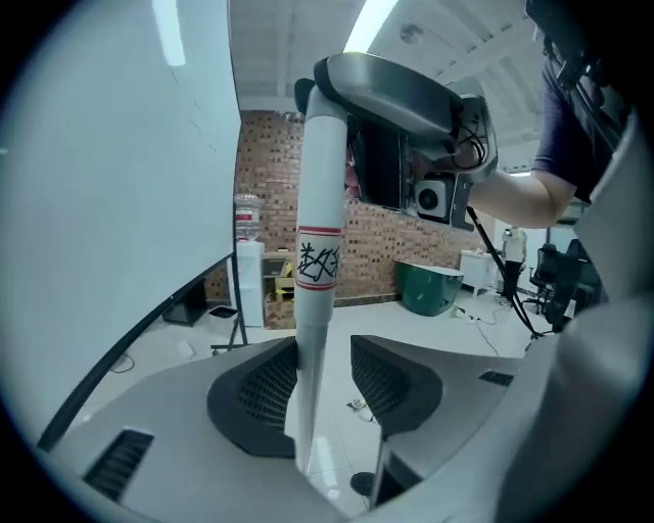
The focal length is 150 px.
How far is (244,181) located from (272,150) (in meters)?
0.478

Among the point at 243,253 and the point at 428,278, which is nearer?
the point at 243,253

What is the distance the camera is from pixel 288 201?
1.674 meters

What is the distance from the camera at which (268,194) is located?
1.611 meters

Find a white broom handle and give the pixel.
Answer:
(317, 255)

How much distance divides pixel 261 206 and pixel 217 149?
3.831ft

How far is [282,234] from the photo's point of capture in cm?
171.8

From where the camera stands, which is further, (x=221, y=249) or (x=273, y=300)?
(x=273, y=300)

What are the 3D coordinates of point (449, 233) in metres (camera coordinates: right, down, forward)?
(2.286, -0.401, 2.308)

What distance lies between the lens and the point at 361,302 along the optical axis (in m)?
2.071

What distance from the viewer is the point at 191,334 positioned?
43.86 inches

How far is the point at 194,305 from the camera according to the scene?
1337 mm

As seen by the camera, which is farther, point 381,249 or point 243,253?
point 381,249

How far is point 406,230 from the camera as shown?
81.79 inches

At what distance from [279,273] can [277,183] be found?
3.299 ft

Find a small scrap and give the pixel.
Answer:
(358, 406)

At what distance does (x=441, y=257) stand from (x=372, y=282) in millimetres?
1493

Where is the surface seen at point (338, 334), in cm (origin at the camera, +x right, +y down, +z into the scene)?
(16.4, 79.0, 143.4)

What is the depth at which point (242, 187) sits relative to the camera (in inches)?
60.38
